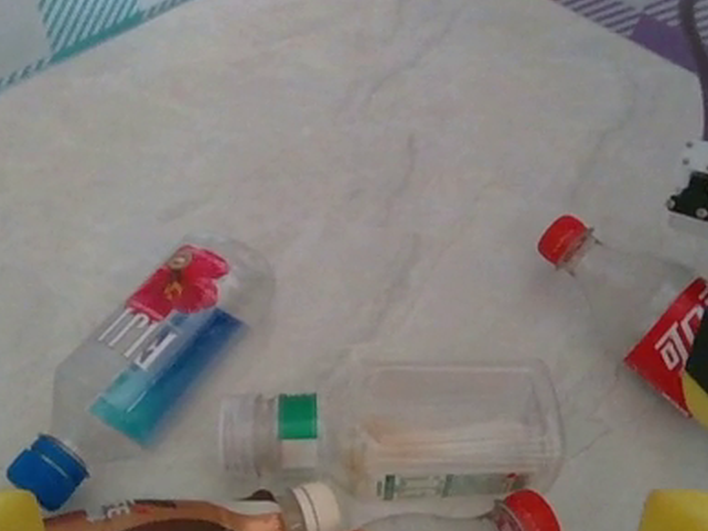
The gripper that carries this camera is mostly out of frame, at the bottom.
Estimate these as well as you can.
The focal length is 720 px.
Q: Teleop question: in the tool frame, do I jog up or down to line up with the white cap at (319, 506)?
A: down
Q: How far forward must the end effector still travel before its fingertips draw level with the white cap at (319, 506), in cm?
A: 17.8 centimetres
